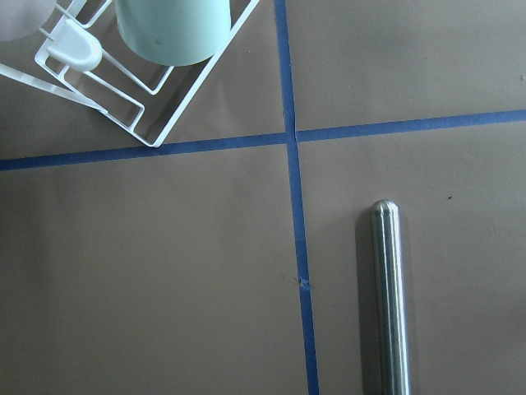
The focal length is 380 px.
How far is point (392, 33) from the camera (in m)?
0.34
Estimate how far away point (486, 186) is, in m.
0.34
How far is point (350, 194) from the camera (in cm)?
34.7
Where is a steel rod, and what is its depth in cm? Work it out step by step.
Location: (390, 296)
Edges: (376, 298), (404, 296)
Span in the image = sqrt((404 - 376)^2 + (298 - 296)^2) = 28 px
Physical span: about 2.4 cm
Distance from the camera = focal length * physical span / span in the image = 380 * 2.4 / 28 = 32.6 cm
